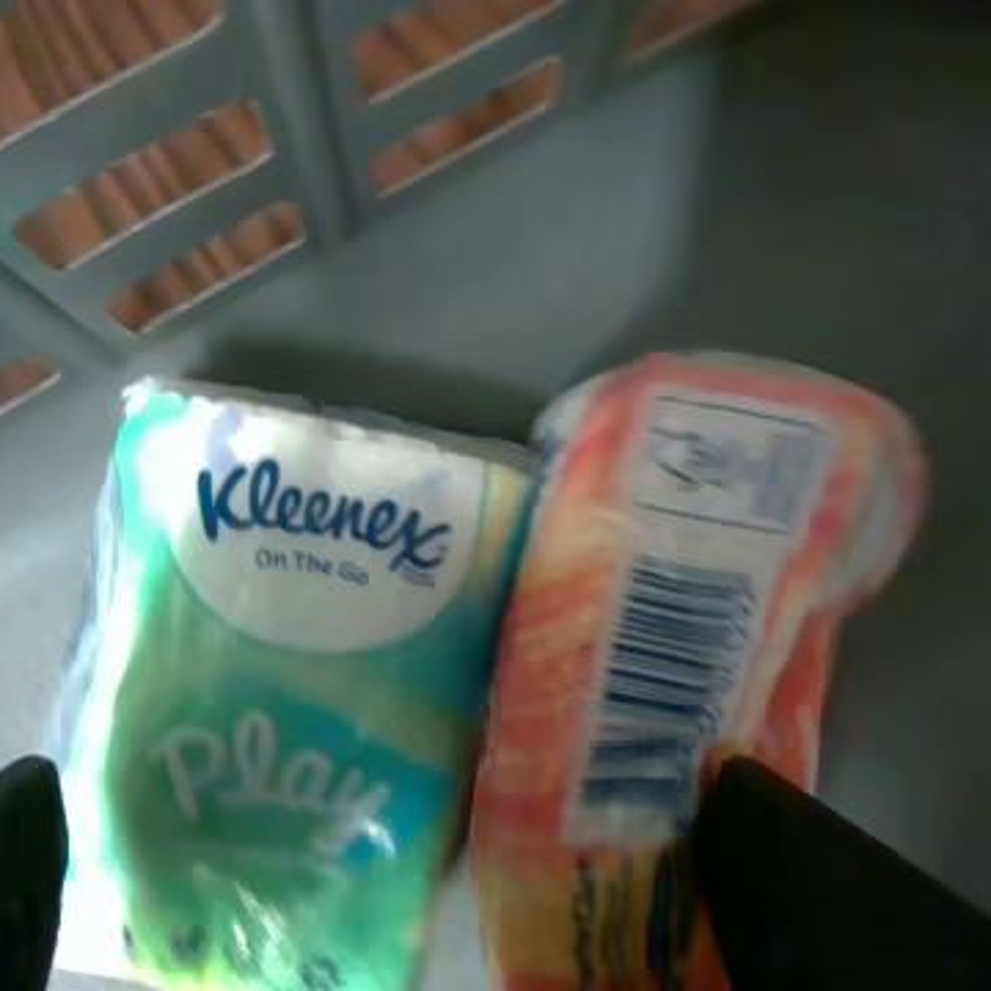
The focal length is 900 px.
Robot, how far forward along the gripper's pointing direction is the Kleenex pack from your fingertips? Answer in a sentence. In the gripper's forward direction, the gap from the tips to the Kleenex pack measures 19 mm.
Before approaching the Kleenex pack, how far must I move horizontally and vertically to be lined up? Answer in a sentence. Getting the TCP in line with the Kleenex pack takes 6 mm to the left and 24 mm up.
